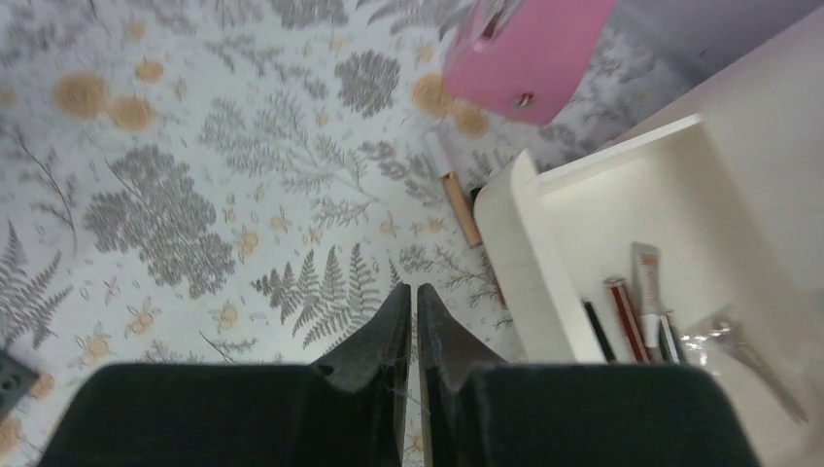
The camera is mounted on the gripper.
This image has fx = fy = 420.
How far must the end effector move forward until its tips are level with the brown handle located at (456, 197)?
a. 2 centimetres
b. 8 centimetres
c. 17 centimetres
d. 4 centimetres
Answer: c
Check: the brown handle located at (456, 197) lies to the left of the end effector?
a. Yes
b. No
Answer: b
